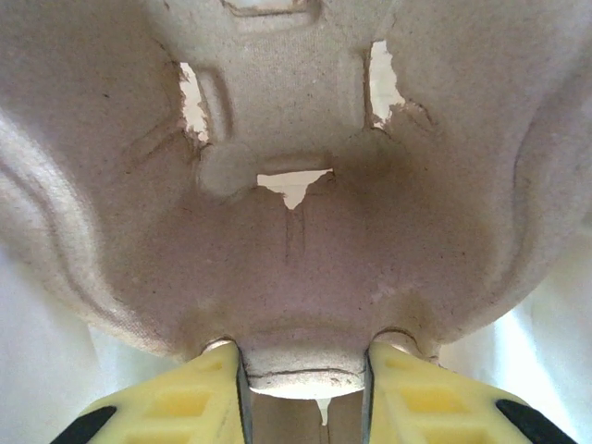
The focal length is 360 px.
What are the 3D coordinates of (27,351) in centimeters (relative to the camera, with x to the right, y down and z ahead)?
(-15.9, 7.6, 20.9)

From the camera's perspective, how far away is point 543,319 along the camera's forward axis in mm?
226

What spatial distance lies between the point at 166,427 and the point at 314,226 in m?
0.070

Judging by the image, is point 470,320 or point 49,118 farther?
point 470,320

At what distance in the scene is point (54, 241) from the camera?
78 millimetres

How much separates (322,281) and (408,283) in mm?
26

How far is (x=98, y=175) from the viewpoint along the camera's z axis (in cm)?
8.1

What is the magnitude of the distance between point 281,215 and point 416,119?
0.167 ft

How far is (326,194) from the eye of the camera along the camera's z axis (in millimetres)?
122

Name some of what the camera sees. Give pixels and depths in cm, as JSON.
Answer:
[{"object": "pulp cup carrier", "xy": [296, 213], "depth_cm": 11.9}]

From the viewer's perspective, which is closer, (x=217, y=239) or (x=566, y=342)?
(x=217, y=239)

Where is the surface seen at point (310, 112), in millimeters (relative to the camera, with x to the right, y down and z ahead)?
(4, -36, 117)

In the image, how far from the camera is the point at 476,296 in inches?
3.94

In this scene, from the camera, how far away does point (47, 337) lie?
207mm

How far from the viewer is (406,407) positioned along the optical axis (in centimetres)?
6.3

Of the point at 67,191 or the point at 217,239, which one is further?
the point at 217,239

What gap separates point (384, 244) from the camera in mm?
110

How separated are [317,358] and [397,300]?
0.104ft
